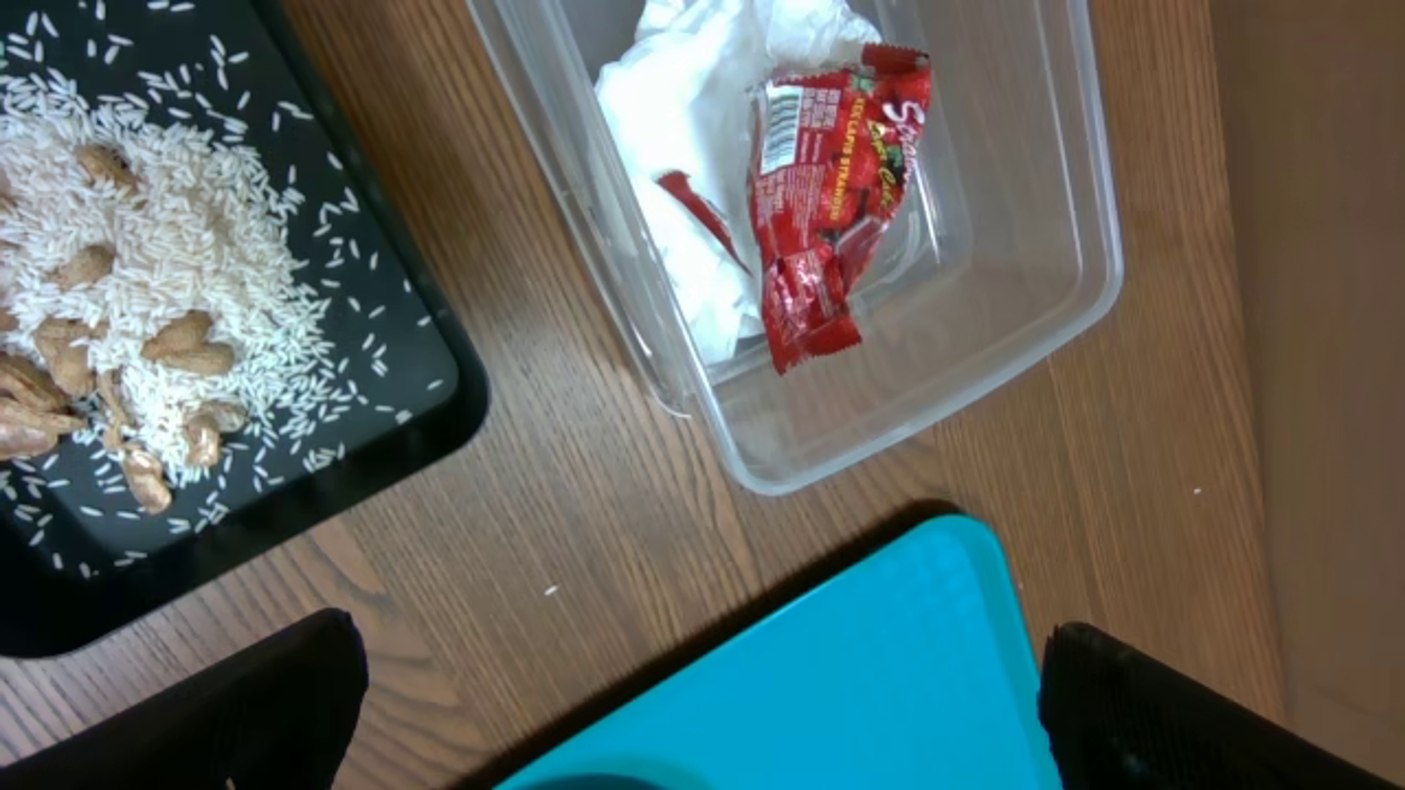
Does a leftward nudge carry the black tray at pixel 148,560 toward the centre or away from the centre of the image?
Away from the centre.
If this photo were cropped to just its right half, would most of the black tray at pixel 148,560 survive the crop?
No.
